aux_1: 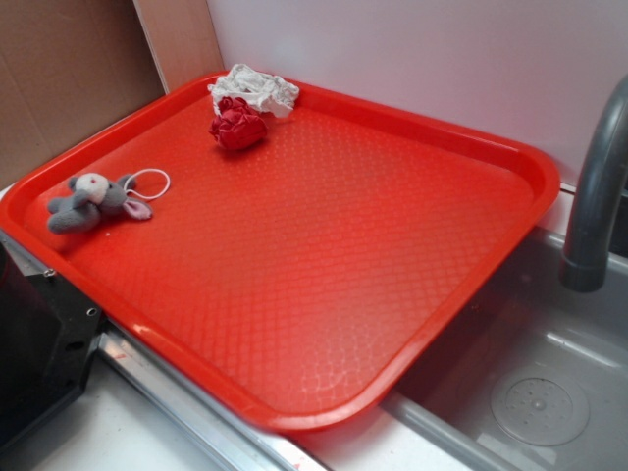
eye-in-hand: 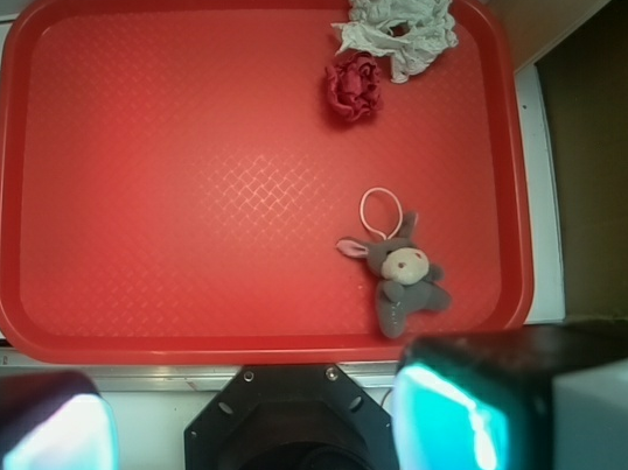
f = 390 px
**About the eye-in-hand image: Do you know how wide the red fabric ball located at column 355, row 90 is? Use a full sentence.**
The width of the red fabric ball located at column 355, row 90 is 38 mm.

